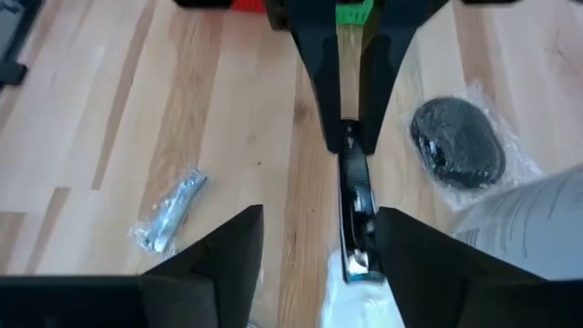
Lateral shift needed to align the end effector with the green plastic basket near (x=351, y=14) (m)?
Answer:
0.051 m to the right
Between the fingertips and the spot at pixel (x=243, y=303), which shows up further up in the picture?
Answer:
the fingertips
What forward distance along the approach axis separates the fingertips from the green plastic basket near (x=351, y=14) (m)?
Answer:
0.256 m
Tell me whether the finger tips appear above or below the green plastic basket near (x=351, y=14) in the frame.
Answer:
below
